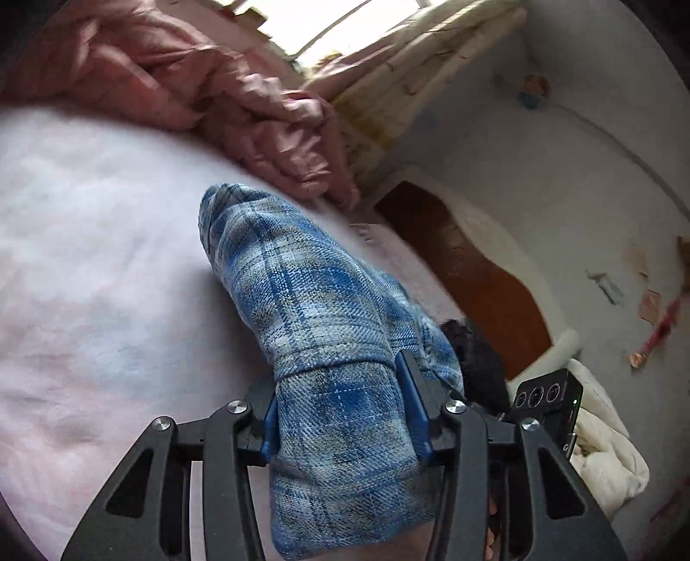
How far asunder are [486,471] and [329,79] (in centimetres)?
128.1

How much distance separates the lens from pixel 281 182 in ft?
2.14

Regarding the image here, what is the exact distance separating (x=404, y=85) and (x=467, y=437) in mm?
1471

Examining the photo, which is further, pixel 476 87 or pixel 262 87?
pixel 476 87

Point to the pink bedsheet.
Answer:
(86, 259)

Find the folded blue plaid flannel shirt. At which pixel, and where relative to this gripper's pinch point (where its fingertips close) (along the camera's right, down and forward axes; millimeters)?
[328,345], offset (-4, -16, -44)

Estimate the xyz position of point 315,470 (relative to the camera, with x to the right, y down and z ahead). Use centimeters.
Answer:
(-0.8, 5.4, 6.4)

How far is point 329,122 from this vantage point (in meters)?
0.86

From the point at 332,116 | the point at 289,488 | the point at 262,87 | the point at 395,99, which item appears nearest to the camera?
the point at 289,488

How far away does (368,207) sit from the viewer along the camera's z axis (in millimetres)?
1663

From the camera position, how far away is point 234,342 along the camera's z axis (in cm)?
21.7

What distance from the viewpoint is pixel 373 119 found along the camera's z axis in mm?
1129

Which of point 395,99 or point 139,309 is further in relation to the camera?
point 395,99

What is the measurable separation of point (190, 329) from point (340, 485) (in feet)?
0.58

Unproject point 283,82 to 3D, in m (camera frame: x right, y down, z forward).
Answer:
(-0.264, -0.928, 0.908)

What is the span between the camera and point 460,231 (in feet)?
4.24

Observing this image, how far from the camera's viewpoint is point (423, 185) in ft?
4.89

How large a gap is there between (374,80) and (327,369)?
1.31 m

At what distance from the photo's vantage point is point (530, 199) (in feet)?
3.65
